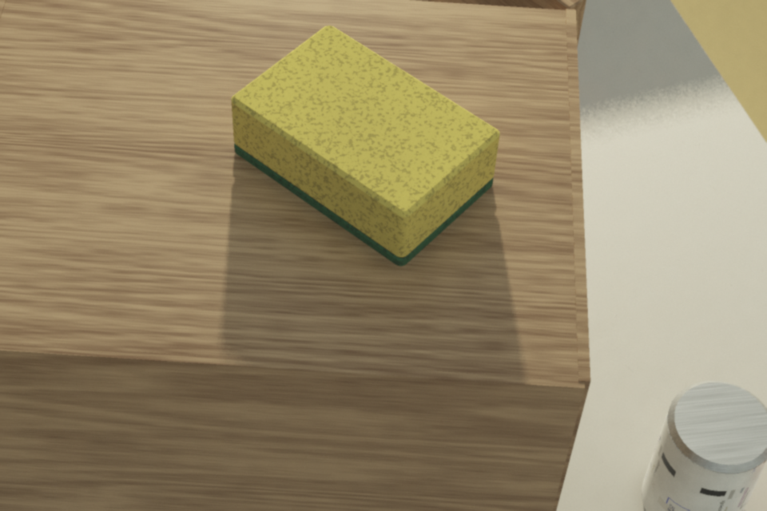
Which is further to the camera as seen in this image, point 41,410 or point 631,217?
point 631,217

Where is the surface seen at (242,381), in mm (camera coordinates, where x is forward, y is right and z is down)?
(667, -64, 57)

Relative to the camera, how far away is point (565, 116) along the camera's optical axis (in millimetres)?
760

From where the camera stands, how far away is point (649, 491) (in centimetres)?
106.1

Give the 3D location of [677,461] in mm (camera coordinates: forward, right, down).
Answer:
(1002, 200, 140)

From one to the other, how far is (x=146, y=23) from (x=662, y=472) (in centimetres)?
48.7

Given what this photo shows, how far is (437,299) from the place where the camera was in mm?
685

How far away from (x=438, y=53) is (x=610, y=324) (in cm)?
45.9

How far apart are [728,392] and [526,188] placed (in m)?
0.36

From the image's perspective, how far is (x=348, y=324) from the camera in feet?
2.21

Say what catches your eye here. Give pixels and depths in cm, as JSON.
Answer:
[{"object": "sponge", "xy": [364, 143], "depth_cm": 69.0}]

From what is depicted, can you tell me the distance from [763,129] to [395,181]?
5.962ft

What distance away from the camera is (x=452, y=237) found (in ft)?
2.32

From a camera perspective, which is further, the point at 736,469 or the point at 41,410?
the point at 736,469

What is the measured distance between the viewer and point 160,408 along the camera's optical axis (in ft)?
2.26

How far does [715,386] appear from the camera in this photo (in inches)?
40.17

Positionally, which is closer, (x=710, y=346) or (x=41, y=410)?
(x=41, y=410)

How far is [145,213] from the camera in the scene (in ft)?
2.33
